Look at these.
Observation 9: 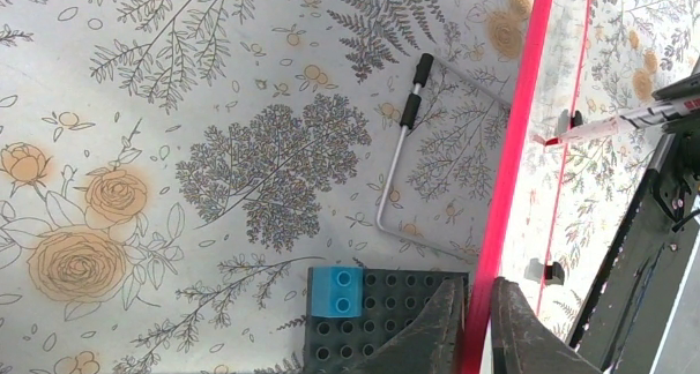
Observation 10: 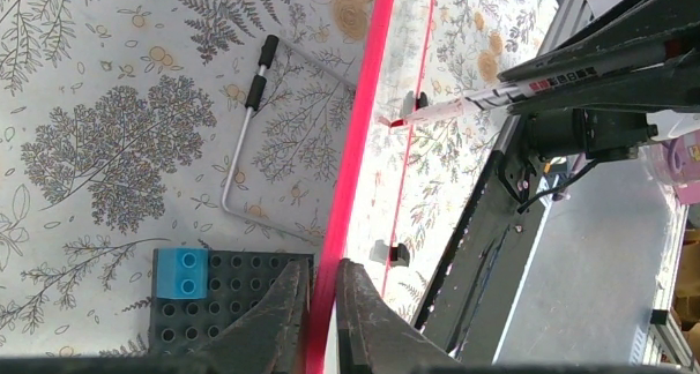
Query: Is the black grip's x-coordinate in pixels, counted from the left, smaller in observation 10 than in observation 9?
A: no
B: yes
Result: B
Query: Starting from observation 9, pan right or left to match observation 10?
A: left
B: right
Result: B
